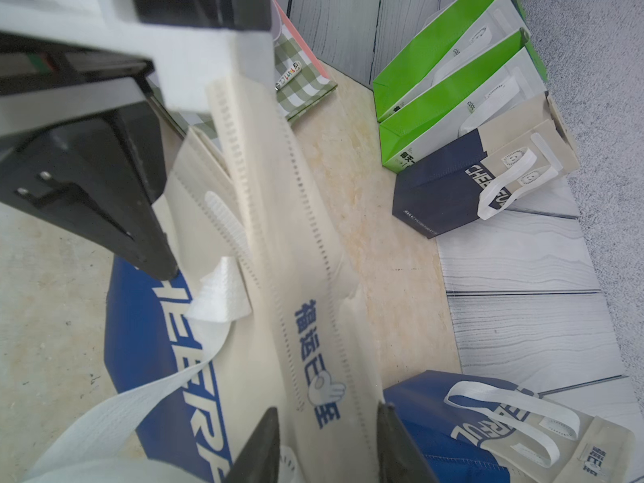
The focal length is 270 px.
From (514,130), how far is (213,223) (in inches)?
17.53

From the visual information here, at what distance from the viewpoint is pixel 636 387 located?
371mm

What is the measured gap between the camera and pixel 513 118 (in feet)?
1.29

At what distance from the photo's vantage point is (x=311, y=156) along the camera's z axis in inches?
18.18

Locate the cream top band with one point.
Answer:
[284,234]

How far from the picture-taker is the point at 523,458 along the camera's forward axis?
0.760 feet

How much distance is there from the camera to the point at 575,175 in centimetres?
45.0

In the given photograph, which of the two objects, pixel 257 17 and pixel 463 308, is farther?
pixel 463 308

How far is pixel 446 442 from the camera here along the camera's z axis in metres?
0.27

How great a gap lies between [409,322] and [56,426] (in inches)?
18.02

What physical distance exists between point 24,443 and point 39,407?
24mm

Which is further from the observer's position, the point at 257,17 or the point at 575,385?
the point at 575,385

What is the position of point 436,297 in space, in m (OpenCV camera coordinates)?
(0.235, 0.109, 0.541)

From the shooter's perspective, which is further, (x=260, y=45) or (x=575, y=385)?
(x=575, y=385)

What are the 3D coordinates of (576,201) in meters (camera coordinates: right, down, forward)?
(0.431, -0.063, 0.445)

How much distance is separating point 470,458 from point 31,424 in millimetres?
383

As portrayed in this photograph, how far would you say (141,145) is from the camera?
128 mm

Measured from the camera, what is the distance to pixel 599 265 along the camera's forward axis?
41.6 cm
